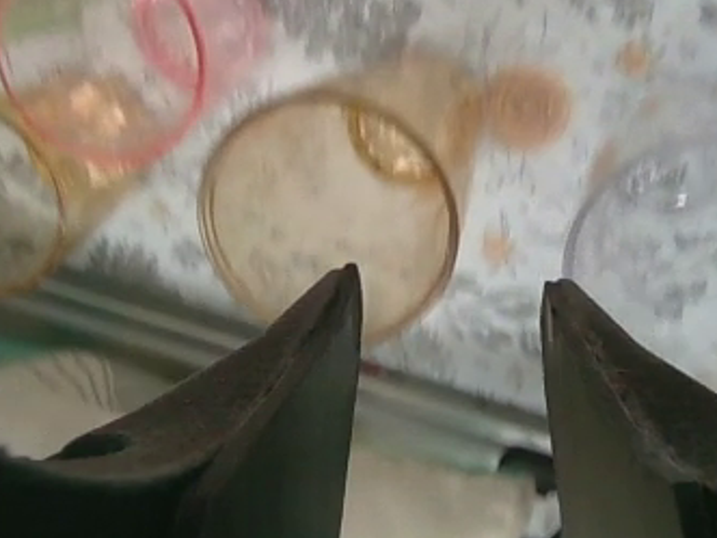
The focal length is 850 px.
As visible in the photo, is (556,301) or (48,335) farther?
(48,335)

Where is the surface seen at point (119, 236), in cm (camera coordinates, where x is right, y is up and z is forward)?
(-12.1, 1.8, 45.3)

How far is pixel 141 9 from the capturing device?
1.311 feet

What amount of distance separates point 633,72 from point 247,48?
17.5 cm

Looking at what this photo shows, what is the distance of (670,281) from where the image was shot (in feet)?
1.262

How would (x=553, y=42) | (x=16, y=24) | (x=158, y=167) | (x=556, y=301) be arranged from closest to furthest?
(x=556, y=301)
(x=16, y=24)
(x=553, y=42)
(x=158, y=167)

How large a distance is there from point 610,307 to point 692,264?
44mm

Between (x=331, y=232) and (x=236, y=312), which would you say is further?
(x=236, y=312)

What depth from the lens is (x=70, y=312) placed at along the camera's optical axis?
1.577ft

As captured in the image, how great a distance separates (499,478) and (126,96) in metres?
0.247

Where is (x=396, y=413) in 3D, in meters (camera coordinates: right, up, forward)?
(0.021, -0.074, 0.450)

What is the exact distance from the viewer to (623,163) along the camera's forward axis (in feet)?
1.210

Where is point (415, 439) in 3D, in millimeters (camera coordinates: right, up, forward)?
(31, -88, 451)

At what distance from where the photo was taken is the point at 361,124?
10.24 inches

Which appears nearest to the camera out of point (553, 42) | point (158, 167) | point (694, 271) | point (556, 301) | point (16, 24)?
point (556, 301)

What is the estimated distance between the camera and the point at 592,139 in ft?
1.207

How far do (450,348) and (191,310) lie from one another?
13.7cm

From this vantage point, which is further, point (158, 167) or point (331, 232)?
point (158, 167)

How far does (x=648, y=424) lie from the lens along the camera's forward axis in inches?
3.19

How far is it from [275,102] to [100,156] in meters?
0.113

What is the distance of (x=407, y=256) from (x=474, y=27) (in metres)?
0.146

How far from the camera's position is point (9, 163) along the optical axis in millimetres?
346

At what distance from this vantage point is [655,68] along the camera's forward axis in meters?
0.348
